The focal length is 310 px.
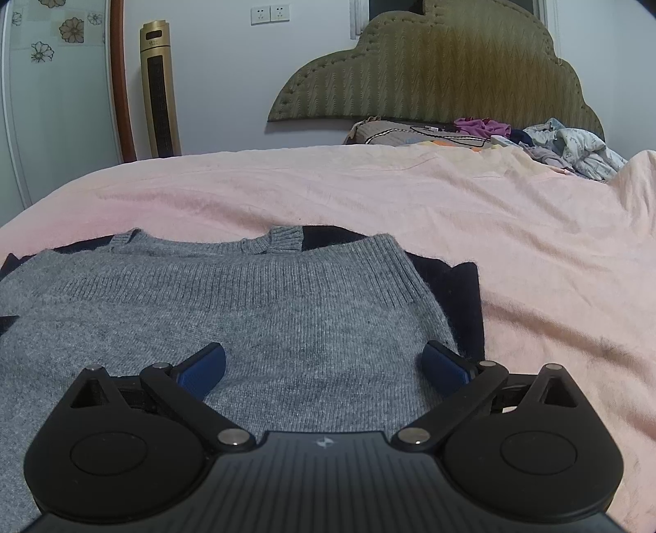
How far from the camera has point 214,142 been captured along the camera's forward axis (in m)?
1.263

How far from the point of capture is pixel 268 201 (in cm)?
31.9

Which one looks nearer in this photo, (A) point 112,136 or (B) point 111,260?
(B) point 111,260

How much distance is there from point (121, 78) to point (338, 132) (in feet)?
3.626

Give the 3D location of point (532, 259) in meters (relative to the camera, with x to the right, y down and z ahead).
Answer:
(0.179, -0.014, 0.219)

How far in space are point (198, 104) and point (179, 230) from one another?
1217 millimetres

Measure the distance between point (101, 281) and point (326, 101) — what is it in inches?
49.87

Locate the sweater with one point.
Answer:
[245, 295]

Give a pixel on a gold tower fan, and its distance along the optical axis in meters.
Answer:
[158,90], 0.921 meters

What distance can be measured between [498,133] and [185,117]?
1382 mm

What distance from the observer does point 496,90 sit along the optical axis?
1.122m

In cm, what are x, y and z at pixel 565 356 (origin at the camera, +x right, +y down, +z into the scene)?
(14.1, 4.7, 13.3)

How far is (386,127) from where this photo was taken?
101.9 centimetres

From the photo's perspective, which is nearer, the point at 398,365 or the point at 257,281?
the point at 398,365

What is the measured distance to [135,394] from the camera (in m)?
0.075

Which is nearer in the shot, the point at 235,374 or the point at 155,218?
the point at 235,374

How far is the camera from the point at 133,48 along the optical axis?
36.90 inches

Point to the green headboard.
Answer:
(430, 73)

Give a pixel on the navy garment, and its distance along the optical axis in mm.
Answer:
(451,287), 158 mm

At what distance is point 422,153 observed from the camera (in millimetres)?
535

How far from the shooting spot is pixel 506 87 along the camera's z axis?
1107 millimetres
